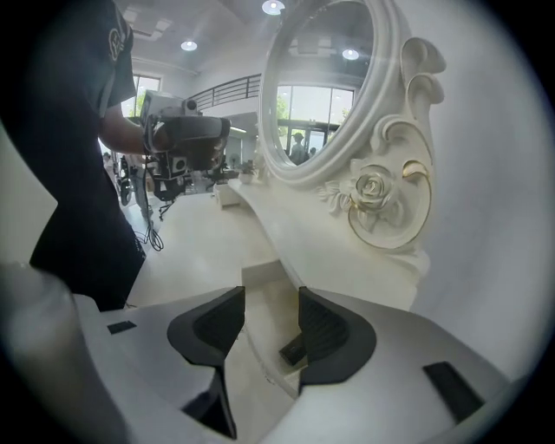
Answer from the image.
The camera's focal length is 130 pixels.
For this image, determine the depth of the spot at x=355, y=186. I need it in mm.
170

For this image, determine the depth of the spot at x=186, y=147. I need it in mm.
168

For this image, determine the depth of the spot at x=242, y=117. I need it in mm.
3391

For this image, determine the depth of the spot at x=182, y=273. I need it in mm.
229

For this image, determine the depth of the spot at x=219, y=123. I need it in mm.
124

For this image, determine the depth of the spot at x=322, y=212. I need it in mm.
275

